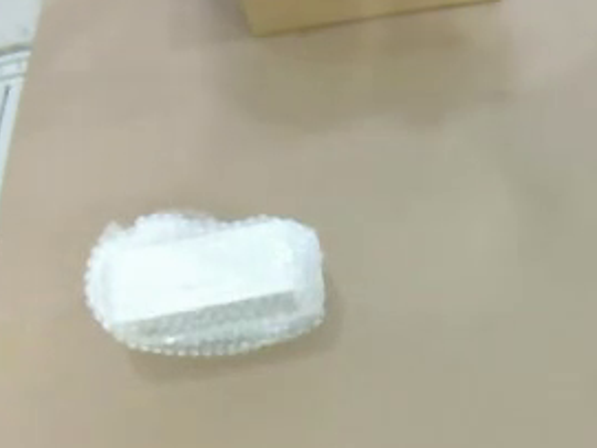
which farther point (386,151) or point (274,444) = point (386,151)
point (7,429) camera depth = 56cm
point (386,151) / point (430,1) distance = 18cm
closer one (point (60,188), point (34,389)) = point (34,389)
